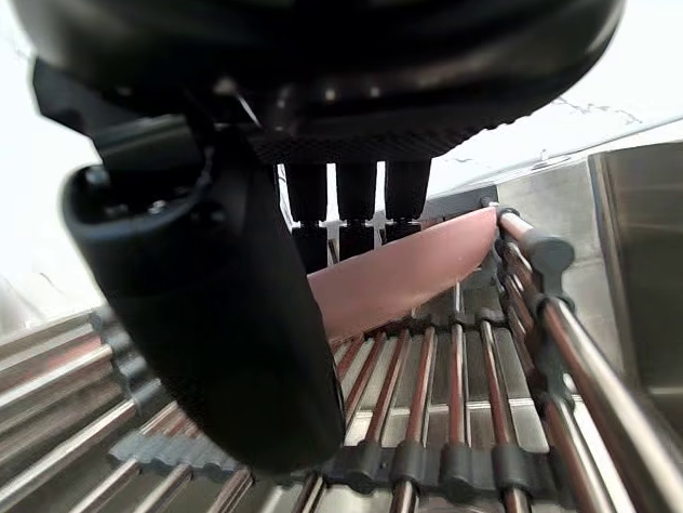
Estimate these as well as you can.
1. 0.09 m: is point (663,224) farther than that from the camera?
yep
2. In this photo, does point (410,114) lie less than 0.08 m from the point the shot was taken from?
yep
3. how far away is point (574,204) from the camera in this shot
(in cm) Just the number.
24
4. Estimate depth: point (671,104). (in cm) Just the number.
31
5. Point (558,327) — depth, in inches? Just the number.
3
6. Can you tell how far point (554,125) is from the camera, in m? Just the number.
0.35
